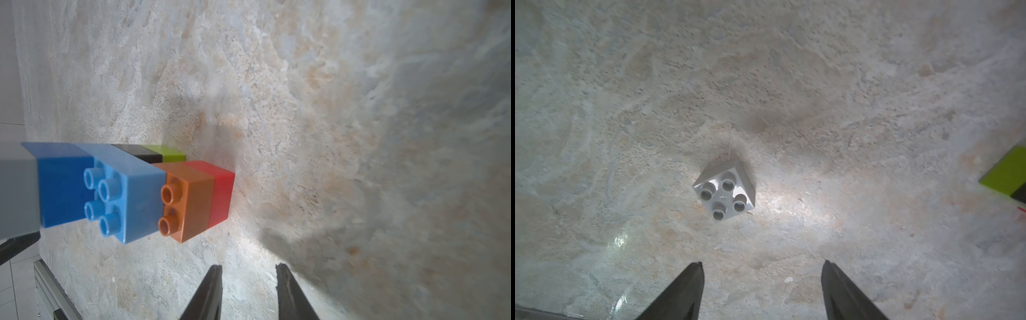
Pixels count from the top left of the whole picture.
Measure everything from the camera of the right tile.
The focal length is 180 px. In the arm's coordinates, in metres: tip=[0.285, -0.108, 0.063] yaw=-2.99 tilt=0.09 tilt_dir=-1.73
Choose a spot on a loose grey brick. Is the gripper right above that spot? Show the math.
Loose grey brick: pixel (726, 193)
Spot straight below the gripper: (761, 210)
Gap right in the image: about -0.023 m
Gap up in the image: about 0.025 m
Image right, in the arm's axes = (cos(yaw), sin(yaw)) = (cos(-2.99), sin(-2.99)) = (-0.989, -0.151)
Image up, in the arm's axes = (-sin(yaw), cos(yaw)) = (0.151, -0.989)
Move = gap right * image right + gap up * image up = -0.023 * (-0.989, -0.151) + 0.025 * (0.151, -0.989) = (0.027, -0.021) m
New position = tip + move = (0.285, -0.108) + (0.027, -0.021) = (0.312, -0.129) m
Length of the move = sqrt(0.027^2 + (-0.021)^2) = 0.034 m
Lined up (within 0.02 m)? 0.034 >= 0.02, so no
